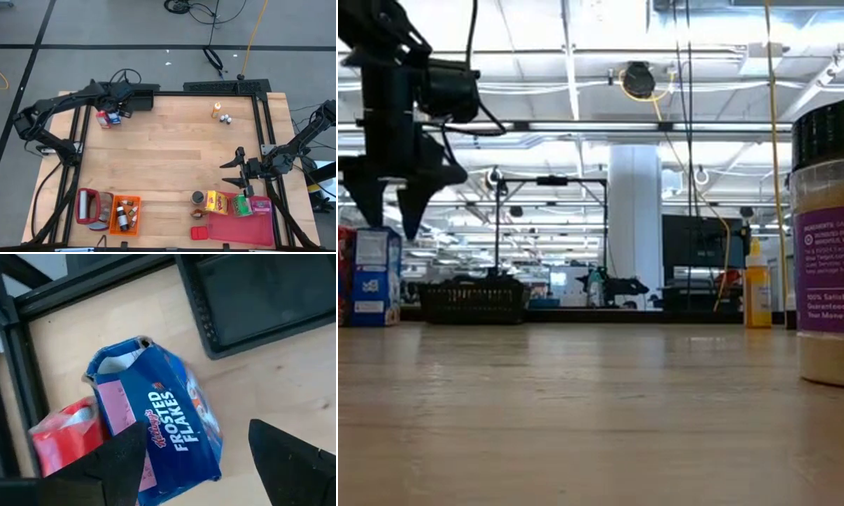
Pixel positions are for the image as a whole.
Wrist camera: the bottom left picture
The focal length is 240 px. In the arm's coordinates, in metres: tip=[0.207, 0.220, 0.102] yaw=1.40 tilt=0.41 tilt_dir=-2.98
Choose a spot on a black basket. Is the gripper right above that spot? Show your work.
Black basket: pixel (281, 290)
Where the gripper would land: (196, 428)
Error right in the image ~ 0.068 m
Error up in the image ~ 0.106 m
Image right, in the arm's axes = (cos(yaw), sin(yaw)) = (cos(1.40), sin(1.40)) = (0.170, 0.985)
Image up, in the arm's axes = (-sin(yaw), cos(yaw)) = (-0.985, 0.170)
Move = error right * image right + error up * image up = 0.068 * (0.170, 0.985) + 0.106 * (-0.985, 0.170) = (-0.093, 0.085) m
Goal = tip + move = (0.207, 0.220) + (-0.093, 0.085) = (0.114, 0.305) m
Length of the move = sqrt((-0.093)**2 + 0.085**2) = 0.126 m
Lined up (within 0.02 m)? 0.126 >= 0.02, so no
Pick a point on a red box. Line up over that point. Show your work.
Red box: pixel (60, 435)
Where the gripper would land: (196, 428)
Error right in the image ~ -0.065 m
Error up in the image ~ -0.004 m
Image right, in the arm's axes = (cos(yaw), sin(yaw)) = (cos(1.40), sin(1.40)) = (0.170, 0.985)
Image up, in the arm's axes = (-sin(yaw), cos(yaw)) = (-0.985, 0.170)
Move = error right * image right + error up * image up = -0.065 * (0.170, 0.985) + (-0.004) * (-0.985, 0.170) = (-0.007, -0.065) m
Goal = tip + move = (0.207, 0.220) + (-0.007, -0.065) = (0.200, 0.155) m
Length of the move = sqrt((-0.007)**2 + (-0.065)**2) = 0.065 m
Lined up to begin with (within 0.02 m)? 0.065 >= 0.02, so no
